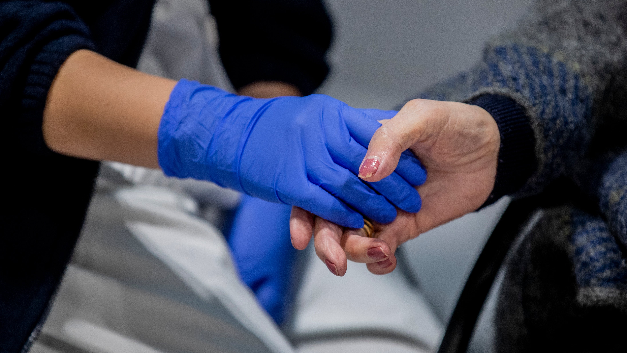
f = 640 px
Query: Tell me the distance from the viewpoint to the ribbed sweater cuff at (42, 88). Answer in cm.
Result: From where the picture was taken, the ribbed sweater cuff at (42, 88) is about 52.0 cm away.
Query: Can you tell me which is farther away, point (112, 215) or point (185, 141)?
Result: Depth comparison of point (112, 215) and point (185, 141): the farther is point (112, 215).
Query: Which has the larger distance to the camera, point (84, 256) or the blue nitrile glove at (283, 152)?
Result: Of the two, point (84, 256) and the blue nitrile glove at (283, 152), the farther is point (84, 256).
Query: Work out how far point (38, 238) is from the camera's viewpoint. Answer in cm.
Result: Seen from the camera, point (38, 238) lies at a depth of 57.1 cm.
